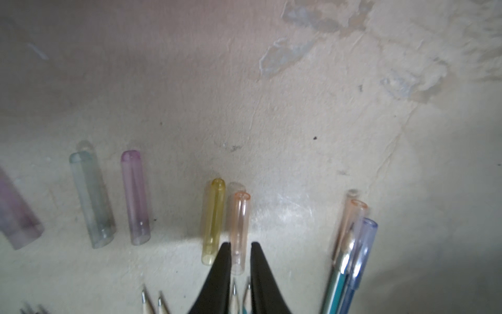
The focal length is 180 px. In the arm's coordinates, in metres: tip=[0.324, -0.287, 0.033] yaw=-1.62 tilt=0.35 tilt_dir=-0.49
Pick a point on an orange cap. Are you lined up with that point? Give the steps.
Orange cap: at (239, 231)
Where the gripper would land: (243, 251)
Gap right in the image ≈ 0.001 m
Gap up in the image ≈ 0.002 m
Image right, in the arm's axes = (cos(yaw), sin(yaw)) = (cos(-1.62), sin(-1.62)) = (-0.049, -0.999)
Image up, in the arm's axes = (-sin(yaw), cos(yaw)) = (0.999, -0.049)
Move = gap right × image right + gap up × image up = 0.001 × (-0.049, -0.999) + 0.002 × (0.999, -0.049) = (0.002, -0.001) m
Target = tip + move = (0.324, -0.287) + (0.002, -0.001) = (0.326, -0.288) m
Distance to move = √(0.002² + (-0.001)²) = 0.002 m
Lined up (within 0.02 m)? 0.002 < 0.02, so yes
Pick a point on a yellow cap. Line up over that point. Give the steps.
Yellow cap: at (213, 220)
Where the gripper would land: (243, 251)
Gap right in the image ≈ -0.016 m
Gap up in the image ≈ 0.010 m
Image right, in the arm's axes = (cos(yaw), sin(yaw)) = (cos(-1.62), sin(-1.62)) = (-0.049, -0.999)
Image up, in the arm's axes = (-sin(yaw), cos(yaw)) = (0.999, -0.049)
Move = gap right × image right + gap up × image up = -0.016 × (-0.049, -0.999) + 0.010 × (0.999, -0.049) = (0.011, 0.015) m
Target = tip + move = (0.324, -0.287) + (0.011, 0.015) = (0.335, -0.272) m
Distance to move = √(0.011² + 0.015²) = 0.019 m
Lined up before moving (within 0.02 m)? 0.019 < 0.02, so yes
